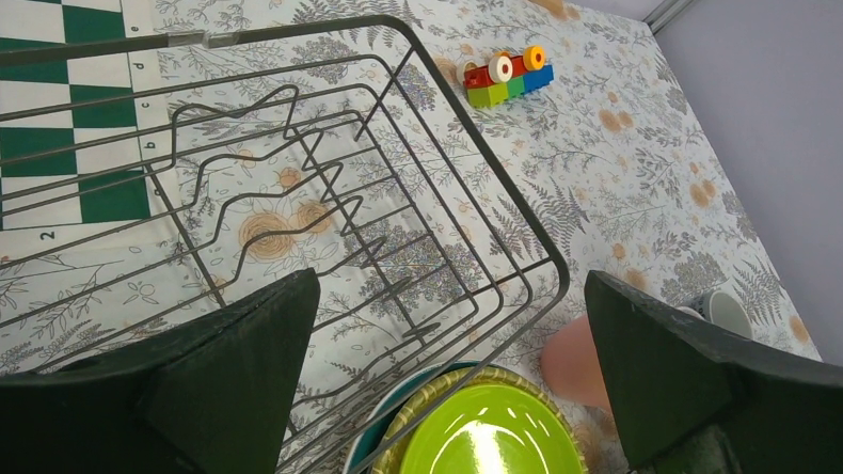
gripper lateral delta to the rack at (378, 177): Left by 6.8 centimeters.
